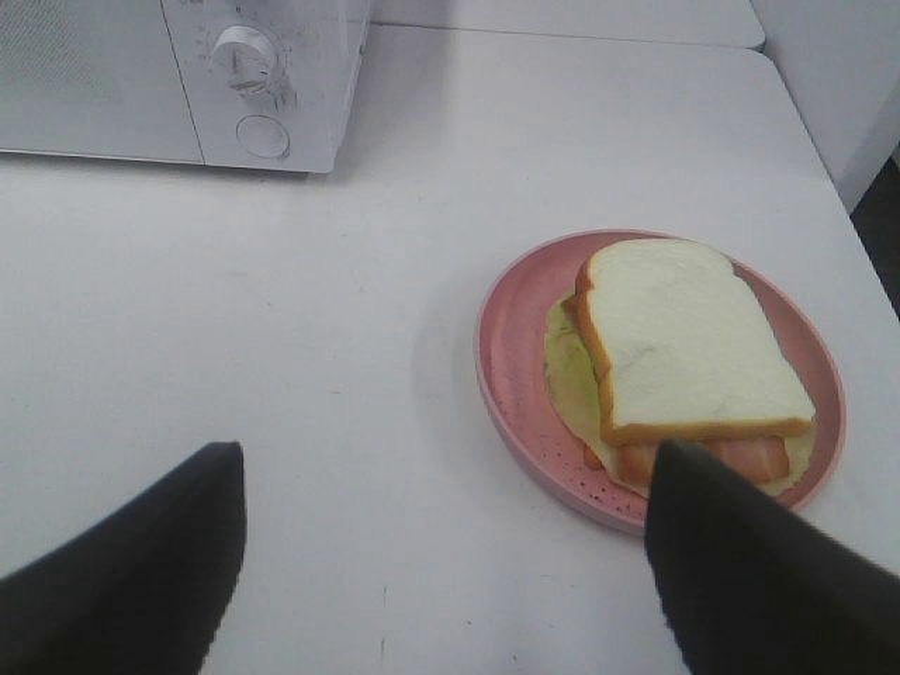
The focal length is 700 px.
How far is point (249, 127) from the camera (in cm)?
48.3
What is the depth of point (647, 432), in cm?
36.1
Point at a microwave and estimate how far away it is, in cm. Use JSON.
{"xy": [214, 83], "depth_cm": 45.9}
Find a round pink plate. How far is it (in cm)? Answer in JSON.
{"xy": [539, 277], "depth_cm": 45.7}
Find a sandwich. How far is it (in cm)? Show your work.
Location: (661, 348)
Endpoints: (573, 434), (770, 327)
Span in the image = √((770 − 573)² + (434 − 327)²) = 224 px
Real span ≈ 12.8 cm
Distance = focal length × real span ÷ span in the image = 700 × 12.8 ÷ 224 = 40.0 cm
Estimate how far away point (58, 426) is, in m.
0.394
